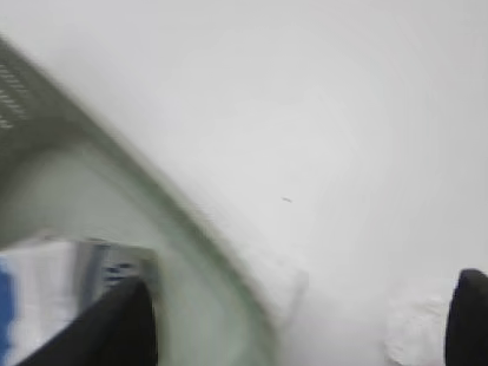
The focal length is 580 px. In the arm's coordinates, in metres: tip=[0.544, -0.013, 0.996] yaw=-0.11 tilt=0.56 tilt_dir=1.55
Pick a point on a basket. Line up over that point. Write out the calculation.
Basket: at (24, 165)
Where the gripper would land: (319, 293)
Error right in the image ~ -0.173 m
Error up in the image ~ 0.076 m
Image right, in the arm's axes = (cos(yaw), sin(yaw)) = (cos(-0.11), sin(-0.11)) = (0.994, -0.110)
Image up, in the arm's axes = (-sin(yaw), cos(yaw)) = (0.110, 0.994)
Move = error right * image right + error up * image up = -0.173 * (0.994, -0.110) + 0.076 * (0.110, 0.994) = (-0.164, 0.095) m
Goal = tip + move = (0.544, -0.013) + (-0.164, 0.095) = (0.380, 0.082) m
Length of the move = sqrt((-0.164)**2 + 0.095**2) = 0.190 m
Lined up to begin with (within 0.02 m)? 0.190 >= 0.02, so no
